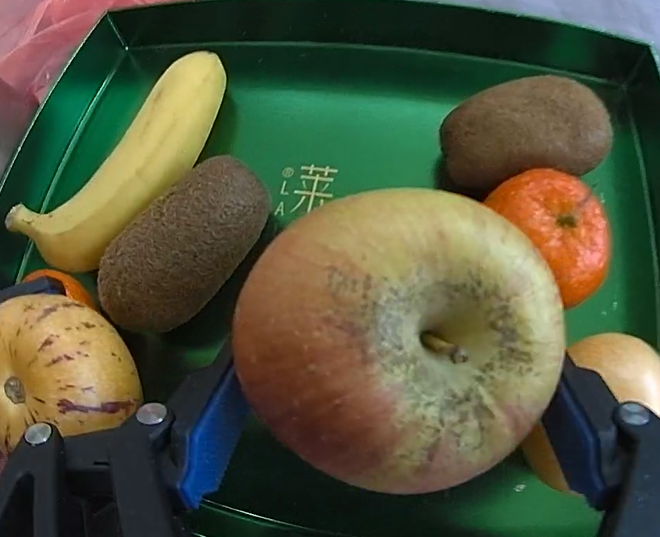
Quick one: depth of pixel (x=386, y=440) (centimeters)?
Answer:
7.2 centimetres.
Taking the yellow fruit located at (x=626, y=377) as the closer one, how much farther is the banana located at (x=134, y=164) (centimeters)?
Answer:
Looks like 5.5 centimetres.
Please tell me the depth of the tangerine located at (x=553, y=234) as seen from the camera. I need it in centimeters.
Answer:
Looks like 11.1 centimetres.
Tell me the distance between the camera and the tray located at (x=654, y=164). I need it in centimeters.
Answer:
Estimated at 14.0 centimetres.
Range to the large red-yellow apple located at (x=398, y=338) (centimeters)?
Answer:
The depth is 7.5 centimetres.
please estimate depth for the melon located at (x=53, y=373)
I need it in centimeters.
Answer:
10.2 centimetres from the camera.
Tell me which of pixel (x=378, y=462) and pixel (x=196, y=169) is more distant from the lens.
Answer:
Pixel (x=196, y=169) is farther.
Relative to the camera, is pixel (x=291, y=58) nearer than pixel (x=636, y=414)? (yes/no)
Answer:
no
